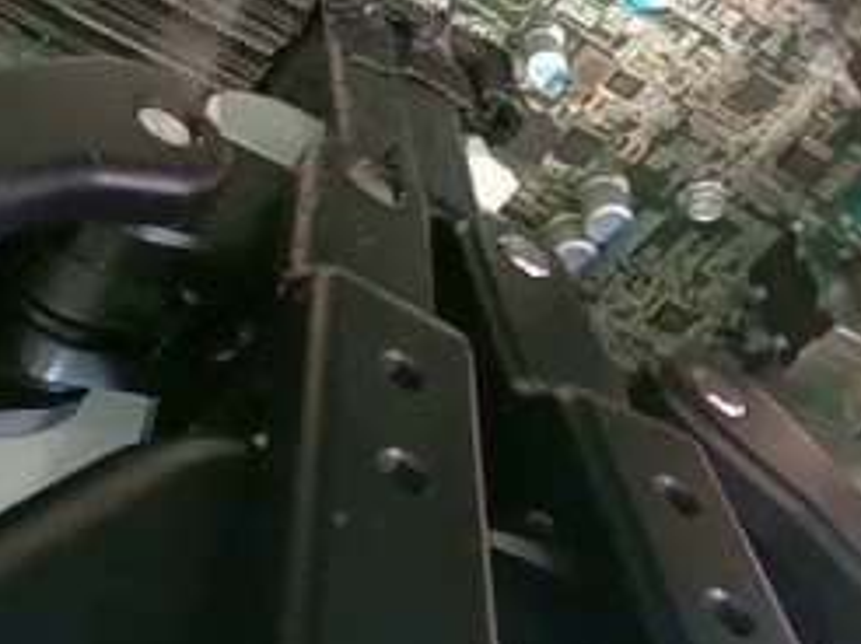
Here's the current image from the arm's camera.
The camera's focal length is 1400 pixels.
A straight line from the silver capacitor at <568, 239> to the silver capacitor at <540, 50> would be 4 cm long.
